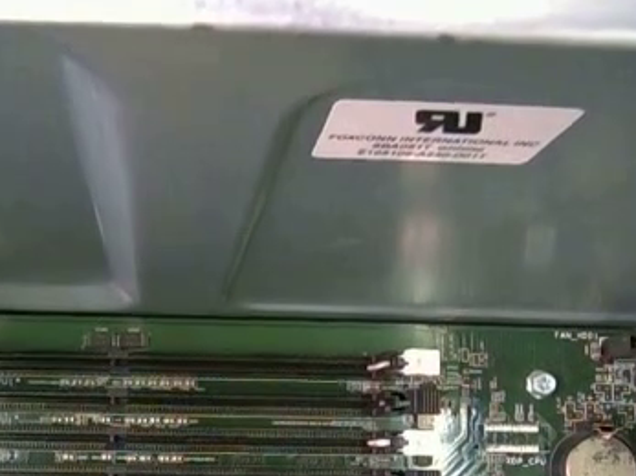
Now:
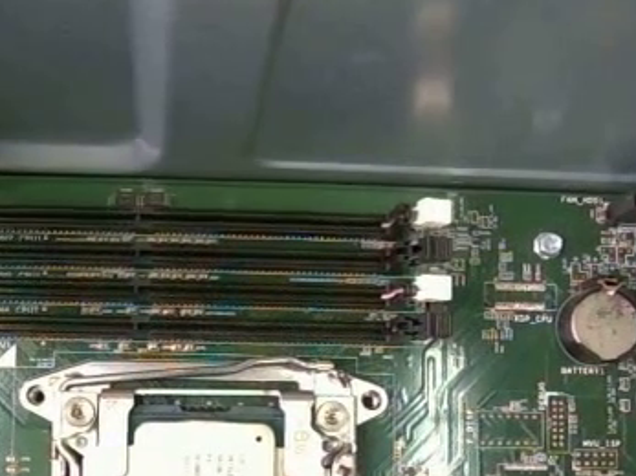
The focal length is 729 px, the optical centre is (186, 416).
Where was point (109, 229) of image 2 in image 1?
[82, 374]
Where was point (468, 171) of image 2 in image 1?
[458, 311]
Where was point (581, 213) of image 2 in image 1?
[576, 349]
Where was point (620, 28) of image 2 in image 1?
[613, 227]
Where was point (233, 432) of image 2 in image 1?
out of view
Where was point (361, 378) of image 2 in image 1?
out of view
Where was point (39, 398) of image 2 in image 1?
out of view
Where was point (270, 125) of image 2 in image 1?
[248, 283]
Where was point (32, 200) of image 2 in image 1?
[3, 341]
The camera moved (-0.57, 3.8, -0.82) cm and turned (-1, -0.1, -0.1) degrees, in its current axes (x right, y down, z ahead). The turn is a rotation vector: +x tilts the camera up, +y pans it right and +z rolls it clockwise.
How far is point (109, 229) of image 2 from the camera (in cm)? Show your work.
Same point in image 1: (82, 374)
Lens distortion: small
With the camera's turn undone = (82, 374) rotated by (1, 0.1, 0.1) degrees = (83, 361)
Parallax in y = 361 - 229 = 132 px
Pixels from centre = 361 - 416 = -55 px
Depth = (focal length * move down - pixels from centre * move ahead) / parallax = (729 * 3.8 - (-55) * (-0.82)) / 132 = (2770.2 - 45.1) / 132 = 2725.1 / 132 = 20.6 cm
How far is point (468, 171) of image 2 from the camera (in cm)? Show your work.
Same point in image 1: (458, 311)
Lens distortion: small
With the camera's turn undone = (458, 311) rotated by (1, 0.1, 0.1) degrees = (460, 298)
Parallax in y = 298 - 171 = 127 px
Pixels from centre = 298 - 416 = -118 px
Depth = (focal length * move down - pixels from centre * move ahead) / parallax = (729 * 3.8 - (-118) * (-0.82)) / 127 = (2770.2 - 96.76) / 127 = 2673.44 / 127 = 21.1 cm
